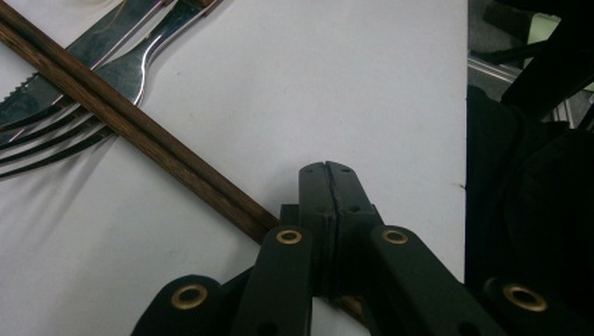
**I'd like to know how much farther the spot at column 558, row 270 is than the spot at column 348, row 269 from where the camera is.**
Approx. 4.9 inches

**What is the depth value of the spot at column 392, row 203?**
Approx. 4.8 inches

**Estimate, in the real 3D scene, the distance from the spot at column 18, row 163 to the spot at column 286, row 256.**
Approx. 4.0 inches

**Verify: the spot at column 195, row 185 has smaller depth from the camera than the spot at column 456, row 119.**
Yes

